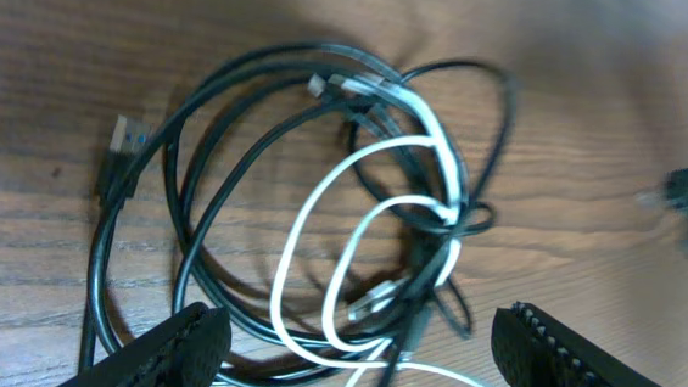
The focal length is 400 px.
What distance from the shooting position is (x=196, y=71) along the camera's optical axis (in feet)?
0.567

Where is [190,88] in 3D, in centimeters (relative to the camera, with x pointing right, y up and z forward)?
(-6.6, 4.5, 17.2)

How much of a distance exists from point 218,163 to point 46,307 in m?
0.082

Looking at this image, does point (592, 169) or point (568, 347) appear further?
point (592, 169)

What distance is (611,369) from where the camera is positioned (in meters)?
0.062

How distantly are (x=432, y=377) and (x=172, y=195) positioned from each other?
7.17 inches

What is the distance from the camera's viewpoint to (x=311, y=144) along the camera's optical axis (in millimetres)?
198

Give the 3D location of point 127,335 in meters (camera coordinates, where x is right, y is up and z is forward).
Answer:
(-0.087, -0.057, 0.163)

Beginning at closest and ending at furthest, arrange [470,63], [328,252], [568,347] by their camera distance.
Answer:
1. [568,347]
2. [328,252]
3. [470,63]

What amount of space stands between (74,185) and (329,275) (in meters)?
0.116

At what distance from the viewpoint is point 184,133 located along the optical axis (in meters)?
0.171

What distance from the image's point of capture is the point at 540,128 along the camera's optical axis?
281mm

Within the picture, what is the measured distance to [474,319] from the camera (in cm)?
25.3

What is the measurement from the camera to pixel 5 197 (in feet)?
0.474

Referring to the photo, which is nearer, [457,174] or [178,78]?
[178,78]

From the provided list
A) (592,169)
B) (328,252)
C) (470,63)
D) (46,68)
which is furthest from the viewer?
(592,169)

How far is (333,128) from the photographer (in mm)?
204

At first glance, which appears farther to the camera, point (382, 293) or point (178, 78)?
point (382, 293)

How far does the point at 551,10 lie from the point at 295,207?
0.248 metres

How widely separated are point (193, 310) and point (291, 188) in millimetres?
109

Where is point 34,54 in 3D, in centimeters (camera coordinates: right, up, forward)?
(-11.2, 5.1, 14.7)

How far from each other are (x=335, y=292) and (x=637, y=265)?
31.8 centimetres

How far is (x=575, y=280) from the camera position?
306 mm
